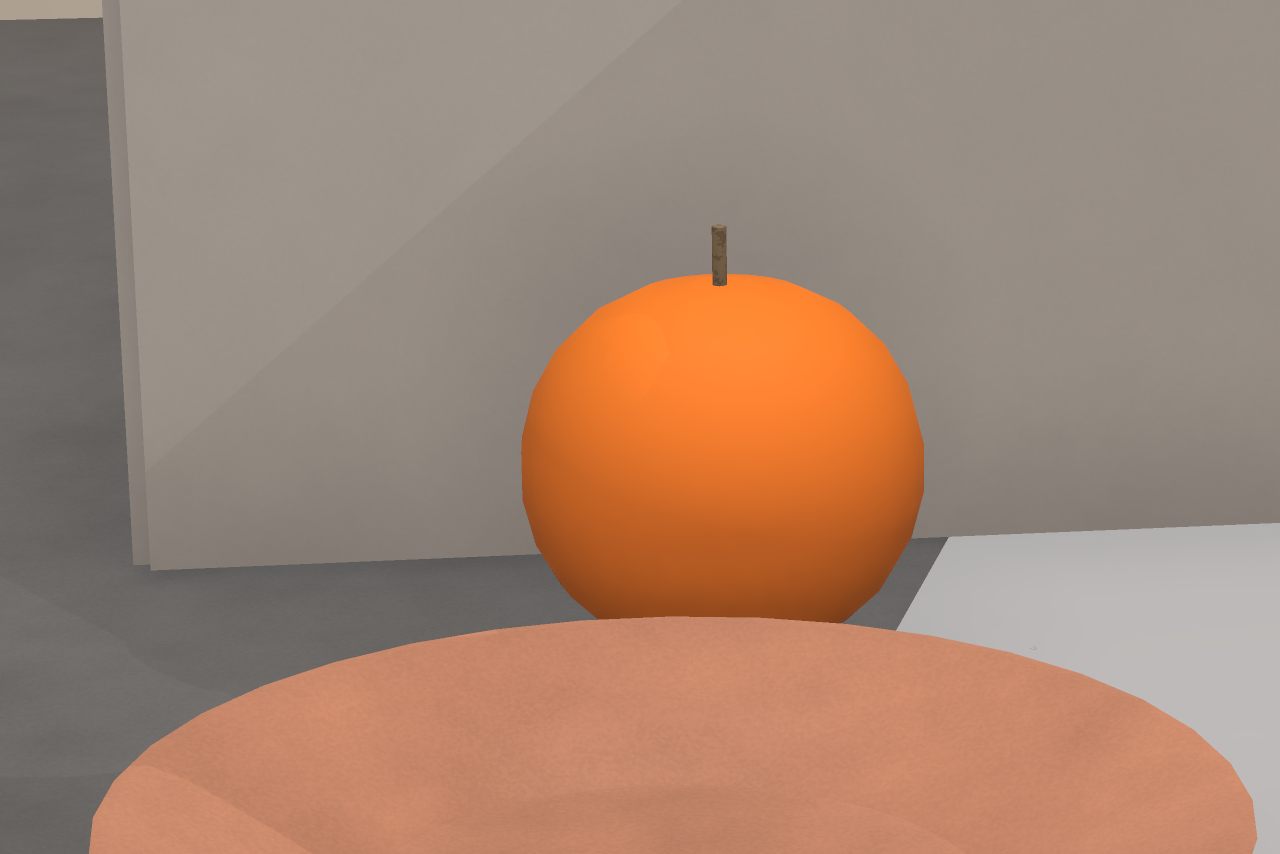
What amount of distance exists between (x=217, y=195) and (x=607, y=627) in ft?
0.41

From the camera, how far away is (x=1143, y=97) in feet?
2.52

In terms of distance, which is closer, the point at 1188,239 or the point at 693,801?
the point at 693,801

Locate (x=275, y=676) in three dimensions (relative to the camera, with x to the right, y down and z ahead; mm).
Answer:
(-63, 43, 728)

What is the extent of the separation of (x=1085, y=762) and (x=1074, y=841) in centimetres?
2.2

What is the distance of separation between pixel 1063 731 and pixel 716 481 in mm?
79

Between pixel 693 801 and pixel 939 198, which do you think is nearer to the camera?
pixel 693 801

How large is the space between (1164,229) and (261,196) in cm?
16.5

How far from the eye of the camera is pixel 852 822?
0.64m

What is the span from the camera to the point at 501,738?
2.180 ft

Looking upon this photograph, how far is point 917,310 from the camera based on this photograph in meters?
0.78

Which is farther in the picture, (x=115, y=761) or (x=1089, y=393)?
(x=1089, y=393)

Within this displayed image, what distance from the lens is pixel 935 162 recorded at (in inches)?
30.23

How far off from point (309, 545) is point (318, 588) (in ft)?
0.04

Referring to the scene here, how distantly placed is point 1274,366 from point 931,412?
0.212 feet

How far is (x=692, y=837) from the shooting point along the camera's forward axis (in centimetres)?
63.9

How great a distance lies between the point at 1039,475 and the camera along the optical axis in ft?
2.58

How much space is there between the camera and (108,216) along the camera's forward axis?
1049mm

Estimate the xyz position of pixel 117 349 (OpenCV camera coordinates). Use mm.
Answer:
(-115, -17, 931)

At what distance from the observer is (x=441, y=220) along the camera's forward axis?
76.4 cm

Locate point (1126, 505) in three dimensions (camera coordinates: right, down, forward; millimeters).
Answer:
(91, 15, 790)
